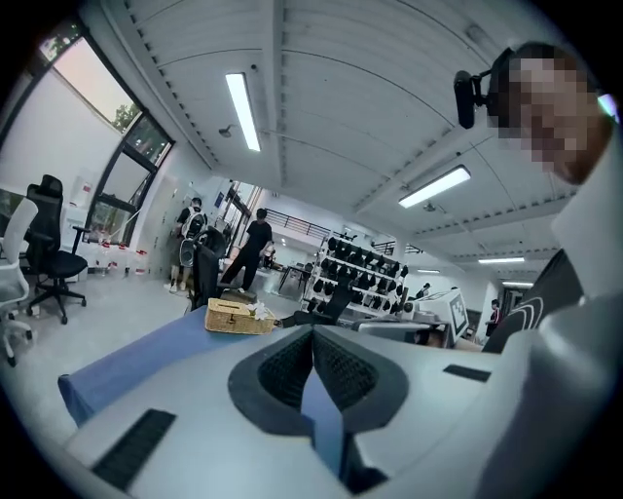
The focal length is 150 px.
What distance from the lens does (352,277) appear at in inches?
110.75

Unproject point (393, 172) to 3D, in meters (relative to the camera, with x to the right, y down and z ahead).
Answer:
(1.351, -1.264, 2.026)

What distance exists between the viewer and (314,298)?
8.925 ft

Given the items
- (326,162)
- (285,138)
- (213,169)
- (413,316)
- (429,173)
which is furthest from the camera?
(213,169)

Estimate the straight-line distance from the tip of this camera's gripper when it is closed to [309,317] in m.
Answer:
2.068

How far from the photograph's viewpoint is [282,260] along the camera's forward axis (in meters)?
4.502

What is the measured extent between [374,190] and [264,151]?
227.1 cm

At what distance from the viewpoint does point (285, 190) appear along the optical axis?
3.395m

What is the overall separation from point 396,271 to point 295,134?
326.8 centimetres

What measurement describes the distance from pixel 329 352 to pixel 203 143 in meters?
4.169

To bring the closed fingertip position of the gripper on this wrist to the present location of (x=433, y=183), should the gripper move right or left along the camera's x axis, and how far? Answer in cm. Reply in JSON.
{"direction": "right", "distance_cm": 153.4}

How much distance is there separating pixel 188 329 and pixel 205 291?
1.284 feet

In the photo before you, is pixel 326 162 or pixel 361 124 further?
pixel 326 162

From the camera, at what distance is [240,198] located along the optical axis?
4.989 metres

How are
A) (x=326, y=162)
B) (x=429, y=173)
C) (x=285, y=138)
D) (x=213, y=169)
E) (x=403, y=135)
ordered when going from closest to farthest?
(x=403, y=135) < (x=429, y=173) < (x=285, y=138) < (x=326, y=162) < (x=213, y=169)

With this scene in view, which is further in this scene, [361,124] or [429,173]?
[429,173]

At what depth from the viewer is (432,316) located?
0.167 metres

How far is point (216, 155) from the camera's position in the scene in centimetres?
285.8

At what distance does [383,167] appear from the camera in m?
2.000

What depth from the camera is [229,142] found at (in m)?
2.353

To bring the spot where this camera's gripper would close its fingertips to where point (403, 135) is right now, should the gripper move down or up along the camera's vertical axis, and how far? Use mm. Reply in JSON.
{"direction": "up", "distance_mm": 1475}

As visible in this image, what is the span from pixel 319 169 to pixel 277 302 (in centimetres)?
303.9

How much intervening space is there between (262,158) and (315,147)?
4.124ft

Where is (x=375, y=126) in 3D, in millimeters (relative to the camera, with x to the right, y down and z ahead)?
(799, -1534, 1394)

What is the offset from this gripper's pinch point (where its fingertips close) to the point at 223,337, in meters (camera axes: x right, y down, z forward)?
(-0.358, 0.297, 0.384)

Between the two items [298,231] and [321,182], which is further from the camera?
[298,231]

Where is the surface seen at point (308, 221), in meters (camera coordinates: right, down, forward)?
(-0.063, -0.912, 4.499)
